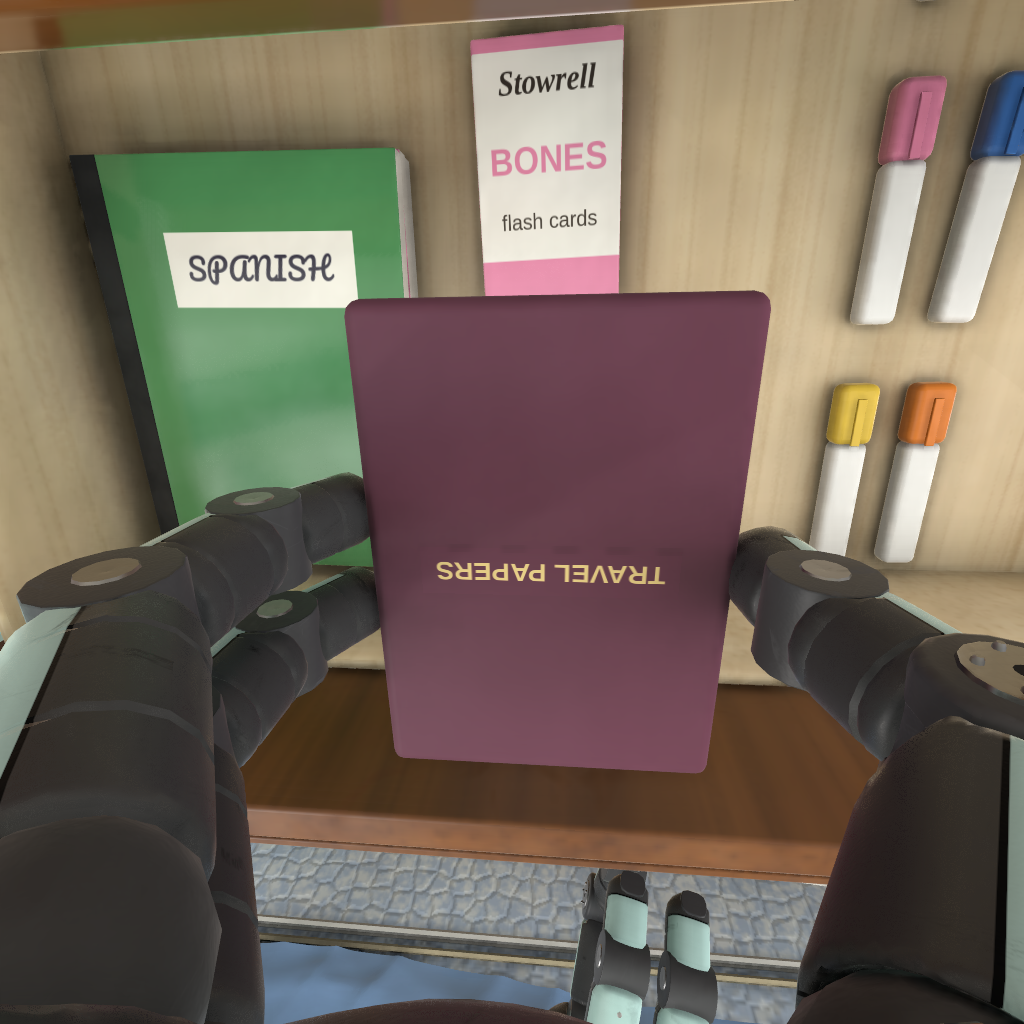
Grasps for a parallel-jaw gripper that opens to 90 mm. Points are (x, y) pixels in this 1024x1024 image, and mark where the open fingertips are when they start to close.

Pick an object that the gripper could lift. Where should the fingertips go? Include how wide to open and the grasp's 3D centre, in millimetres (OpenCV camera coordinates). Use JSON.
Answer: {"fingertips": [[872, 473], [941, 473]], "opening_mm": 41, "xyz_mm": [249, -24, 329]}

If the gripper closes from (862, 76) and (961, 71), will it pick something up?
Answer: No

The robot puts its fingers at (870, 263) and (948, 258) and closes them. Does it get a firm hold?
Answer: No

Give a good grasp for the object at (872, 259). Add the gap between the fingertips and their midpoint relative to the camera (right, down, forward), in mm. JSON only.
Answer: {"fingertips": [[847, 214], [927, 212]], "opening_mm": 41, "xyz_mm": [204, -162, 283]}

